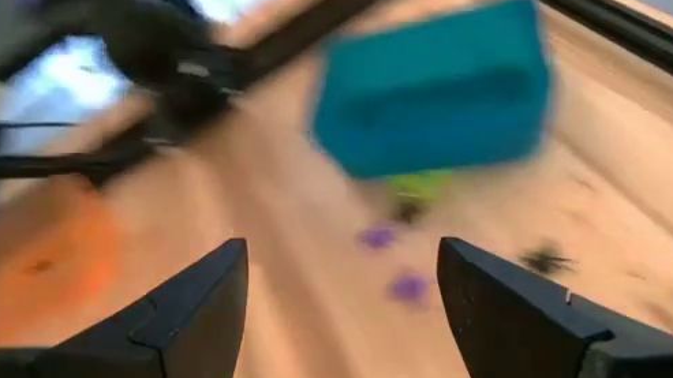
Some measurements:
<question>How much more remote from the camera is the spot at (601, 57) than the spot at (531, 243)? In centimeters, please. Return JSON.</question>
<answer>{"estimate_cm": 5.9}</answer>
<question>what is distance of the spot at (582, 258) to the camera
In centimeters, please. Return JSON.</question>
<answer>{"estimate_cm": 30.5}</answer>
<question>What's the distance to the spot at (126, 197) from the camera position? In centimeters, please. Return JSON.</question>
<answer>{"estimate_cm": 52.0}</answer>
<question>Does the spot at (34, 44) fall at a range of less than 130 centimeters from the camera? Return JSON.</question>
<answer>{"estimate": true}</answer>
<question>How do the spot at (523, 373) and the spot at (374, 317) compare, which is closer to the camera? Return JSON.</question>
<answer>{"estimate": "spot at (523, 373)"}</answer>
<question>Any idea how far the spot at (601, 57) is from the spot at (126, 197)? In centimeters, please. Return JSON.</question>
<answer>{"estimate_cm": 51.0}</answer>
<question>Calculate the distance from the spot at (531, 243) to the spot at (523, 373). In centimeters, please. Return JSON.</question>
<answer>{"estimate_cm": 27.0}</answer>
